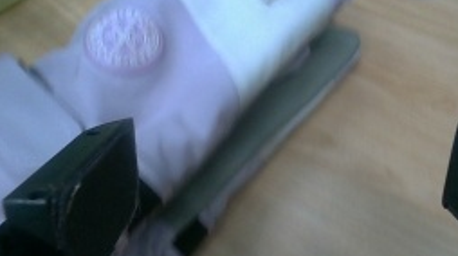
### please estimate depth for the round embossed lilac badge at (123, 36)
I'd estimate 0.152 m.

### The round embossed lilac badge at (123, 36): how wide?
About 0.028 m.

